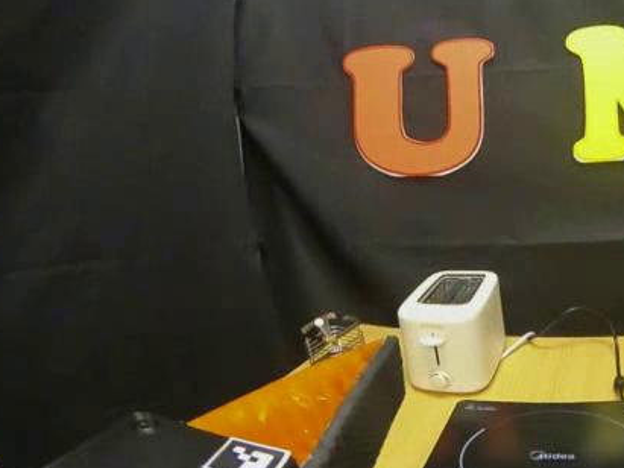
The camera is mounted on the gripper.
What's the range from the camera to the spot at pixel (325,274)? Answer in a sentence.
The camera is separated from the spot at pixel (325,274) by 1.082 meters.
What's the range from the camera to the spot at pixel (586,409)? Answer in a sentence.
The camera is separated from the spot at pixel (586,409) by 0.496 meters.
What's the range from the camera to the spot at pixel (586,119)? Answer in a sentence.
The camera is separated from the spot at pixel (586,119) by 0.740 meters.
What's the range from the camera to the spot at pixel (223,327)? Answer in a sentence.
The camera is separated from the spot at pixel (223,327) by 1.058 meters.
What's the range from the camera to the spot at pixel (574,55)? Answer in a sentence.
The camera is separated from the spot at pixel (574,55) by 0.720 meters.
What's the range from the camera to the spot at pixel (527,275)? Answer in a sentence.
The camera is separated from the spot at pixel (527,275) by 0.859 meters.
